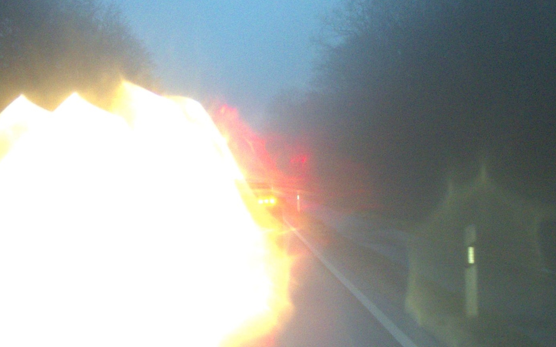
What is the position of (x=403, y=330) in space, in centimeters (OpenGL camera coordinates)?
(127, -158, -1408)

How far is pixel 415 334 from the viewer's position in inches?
535

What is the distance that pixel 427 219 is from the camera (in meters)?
15.3

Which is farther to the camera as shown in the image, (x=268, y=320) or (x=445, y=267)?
(x=268, y=320)

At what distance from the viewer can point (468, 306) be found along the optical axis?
15.9m

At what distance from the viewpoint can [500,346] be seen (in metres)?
13.0

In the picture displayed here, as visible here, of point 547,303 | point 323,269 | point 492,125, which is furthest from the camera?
point 492,125

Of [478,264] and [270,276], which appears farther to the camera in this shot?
[270,276]

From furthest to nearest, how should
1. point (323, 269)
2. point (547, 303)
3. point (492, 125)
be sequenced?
point (492, 125)
point (323, 269)
point (547, 303)

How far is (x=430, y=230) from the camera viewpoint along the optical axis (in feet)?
50.6

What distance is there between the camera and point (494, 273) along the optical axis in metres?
15.4

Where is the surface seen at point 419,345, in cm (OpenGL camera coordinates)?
(129, -157, -1273)

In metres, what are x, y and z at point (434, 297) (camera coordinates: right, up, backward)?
(2.01, -1.58, -17.88)

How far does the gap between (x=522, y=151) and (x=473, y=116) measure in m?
9.55

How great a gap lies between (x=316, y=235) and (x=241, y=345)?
7.80 feet

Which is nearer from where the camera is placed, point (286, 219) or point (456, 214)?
point (456, 214)

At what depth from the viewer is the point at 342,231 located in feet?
82.1

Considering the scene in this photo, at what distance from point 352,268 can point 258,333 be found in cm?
208

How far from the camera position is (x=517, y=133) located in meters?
46.6

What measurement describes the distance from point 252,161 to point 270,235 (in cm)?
136

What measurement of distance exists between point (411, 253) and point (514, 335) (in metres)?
2.34

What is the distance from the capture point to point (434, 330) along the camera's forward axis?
1490 cm

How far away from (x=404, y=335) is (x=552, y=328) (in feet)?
6.65
